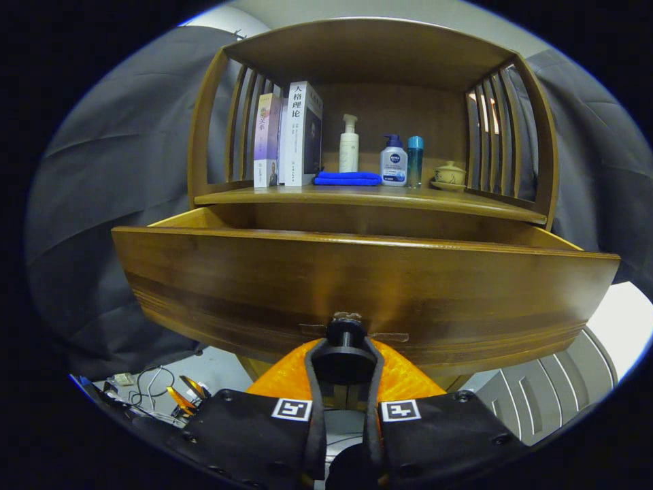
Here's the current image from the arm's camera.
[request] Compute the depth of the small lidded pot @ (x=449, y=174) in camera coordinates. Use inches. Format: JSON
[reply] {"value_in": 16.8}
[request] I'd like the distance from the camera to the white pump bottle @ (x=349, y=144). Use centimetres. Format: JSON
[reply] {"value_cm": 45.2}
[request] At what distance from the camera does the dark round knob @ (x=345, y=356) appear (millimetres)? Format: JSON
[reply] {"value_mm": 99}
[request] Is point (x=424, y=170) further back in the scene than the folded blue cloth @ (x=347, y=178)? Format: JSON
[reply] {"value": true}
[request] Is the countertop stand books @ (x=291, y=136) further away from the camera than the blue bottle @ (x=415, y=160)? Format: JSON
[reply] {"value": false}
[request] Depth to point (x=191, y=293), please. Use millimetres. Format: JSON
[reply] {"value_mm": 149}
